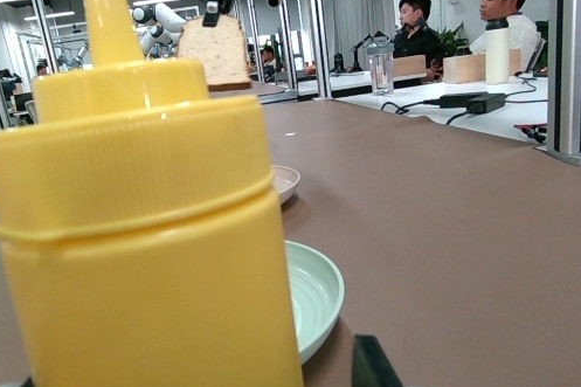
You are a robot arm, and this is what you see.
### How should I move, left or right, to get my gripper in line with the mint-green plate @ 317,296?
right

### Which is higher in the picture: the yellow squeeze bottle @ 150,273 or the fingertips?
the yellow squeeze bottle @ 150,273

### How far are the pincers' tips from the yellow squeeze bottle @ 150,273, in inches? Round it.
4 in

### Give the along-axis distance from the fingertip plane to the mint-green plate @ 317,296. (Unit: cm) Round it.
14 cm

